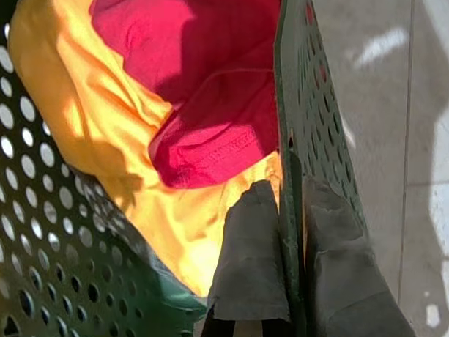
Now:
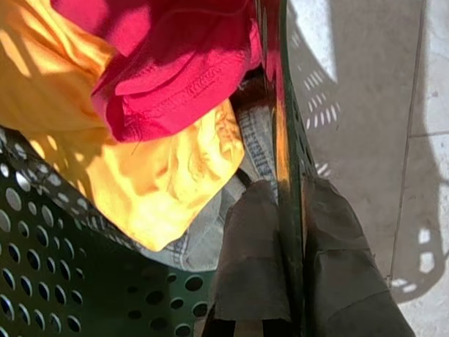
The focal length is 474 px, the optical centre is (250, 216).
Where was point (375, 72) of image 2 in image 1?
[372, 130]
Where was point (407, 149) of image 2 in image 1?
[405, 197]
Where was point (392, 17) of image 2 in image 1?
[383, 86]
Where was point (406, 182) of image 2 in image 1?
[405, 227]
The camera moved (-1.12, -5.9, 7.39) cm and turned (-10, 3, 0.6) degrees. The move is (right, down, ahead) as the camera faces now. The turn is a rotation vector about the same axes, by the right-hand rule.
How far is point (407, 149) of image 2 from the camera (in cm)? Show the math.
Match in image 1: (405, 197)
Lens distortion: small
Corrected for the turn = (405, 197) rotated by (10, -3, -0.6) degrees = (380, 112)
Parallax in y = 112 − 149 = -37 px
Pixels from centre = 112 − 216 = -104 px
Depth = (focal length × move down − pixels from centre × move ahead) ÷ parallax = (474 × (-5.9) − (-104) × 7.39) ÷ (-37) = (-2796.6 − (-768.56)) ÷ (-37) = -2028.04 ÷ (-37) = 54.8 cm
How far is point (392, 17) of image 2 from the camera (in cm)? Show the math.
Match in image 1: (383, 86)
Lens distortion: small
Corrected for the turn = (383, 86) rotated by (10, -3, -0.6) degrees = (363, -7)
Parallax in x = 363 − 392 = -29 px
Pixels from centre = 363 − 250 = 113 px
Depth = (focal length × move right − pixels from centre × move ahead) ÷ parallax = (474 × (-1.12) − 113 × 7.39) ÷ (-29) = (-530.88 − 835.07) ÷ (-29) = -1365.95 ÷ (-29) = 47.1 cm
